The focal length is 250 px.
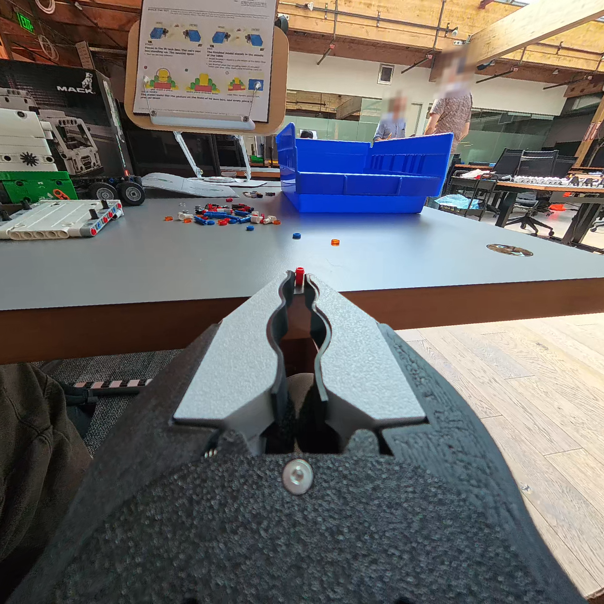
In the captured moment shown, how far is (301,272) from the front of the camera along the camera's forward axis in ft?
0.474

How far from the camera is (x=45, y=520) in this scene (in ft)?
1.058

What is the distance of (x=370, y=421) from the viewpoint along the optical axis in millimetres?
63

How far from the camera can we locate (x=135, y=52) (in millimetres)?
539

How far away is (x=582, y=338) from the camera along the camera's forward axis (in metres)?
1.406

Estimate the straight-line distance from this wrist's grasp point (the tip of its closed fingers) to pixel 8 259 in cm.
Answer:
19.7

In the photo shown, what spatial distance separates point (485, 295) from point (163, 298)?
0.197 metres

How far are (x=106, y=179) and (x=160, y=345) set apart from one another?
329 mm

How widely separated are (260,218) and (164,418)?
258 mm

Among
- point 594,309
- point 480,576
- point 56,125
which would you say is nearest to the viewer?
point 480,576

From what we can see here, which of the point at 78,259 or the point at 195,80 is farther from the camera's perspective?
the point at 195,80

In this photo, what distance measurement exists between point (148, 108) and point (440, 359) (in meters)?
1.384

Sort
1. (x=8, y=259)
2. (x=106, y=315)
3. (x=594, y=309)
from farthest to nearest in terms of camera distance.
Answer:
(x=594, y=309) > (x=8, y=259) > (x=106, y=315)

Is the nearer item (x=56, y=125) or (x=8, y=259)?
(x=8, y=259)

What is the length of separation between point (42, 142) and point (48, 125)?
22 millimetres

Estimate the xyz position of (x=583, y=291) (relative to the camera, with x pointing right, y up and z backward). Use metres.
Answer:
(0.202, 0.008, -0.182)

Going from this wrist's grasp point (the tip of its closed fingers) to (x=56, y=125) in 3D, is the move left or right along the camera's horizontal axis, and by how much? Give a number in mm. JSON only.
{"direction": "left", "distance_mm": 458}

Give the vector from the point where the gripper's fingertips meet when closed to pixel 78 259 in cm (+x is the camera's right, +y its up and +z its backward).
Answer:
(-15.3, 1.4, -2.2)

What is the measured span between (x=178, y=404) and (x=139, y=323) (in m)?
0.085

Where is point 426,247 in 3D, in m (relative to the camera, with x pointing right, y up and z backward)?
(0.113, 0.049, -0.229)

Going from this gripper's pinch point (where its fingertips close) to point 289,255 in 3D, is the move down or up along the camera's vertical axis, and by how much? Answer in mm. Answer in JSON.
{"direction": "up", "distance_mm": 22}

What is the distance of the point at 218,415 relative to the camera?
0.064 metres

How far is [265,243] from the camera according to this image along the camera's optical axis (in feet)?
0.735

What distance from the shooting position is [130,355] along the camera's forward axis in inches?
45.59

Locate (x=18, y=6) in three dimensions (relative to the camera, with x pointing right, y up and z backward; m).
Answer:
(-4.780, 4.982, -4.276)

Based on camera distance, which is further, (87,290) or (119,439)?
(87,290)

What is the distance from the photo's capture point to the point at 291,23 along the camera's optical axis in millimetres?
4891
